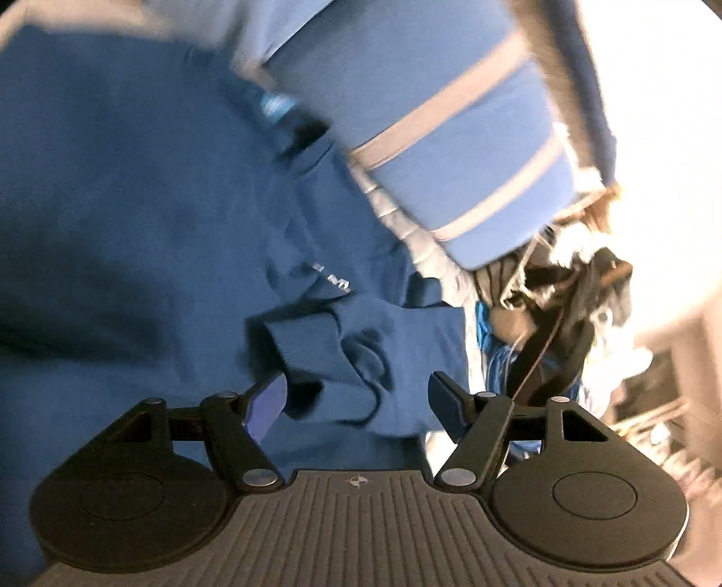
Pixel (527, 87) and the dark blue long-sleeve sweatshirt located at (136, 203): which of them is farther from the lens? pixel (527, 87)
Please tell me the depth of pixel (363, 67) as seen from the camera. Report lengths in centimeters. 30.0 centimetres
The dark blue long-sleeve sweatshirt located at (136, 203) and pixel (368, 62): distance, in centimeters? 28.6 centimetres
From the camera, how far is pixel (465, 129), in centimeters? 37.9 centimetres
